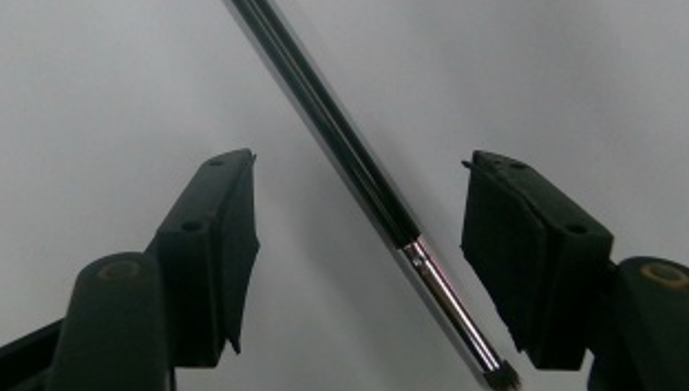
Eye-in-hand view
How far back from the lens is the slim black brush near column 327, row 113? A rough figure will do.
5 in
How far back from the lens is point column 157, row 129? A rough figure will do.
5 in
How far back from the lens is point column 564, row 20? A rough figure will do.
5 in
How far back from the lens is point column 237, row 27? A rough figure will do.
5 in
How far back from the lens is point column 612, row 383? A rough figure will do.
3 in
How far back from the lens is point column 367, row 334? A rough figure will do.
5 in
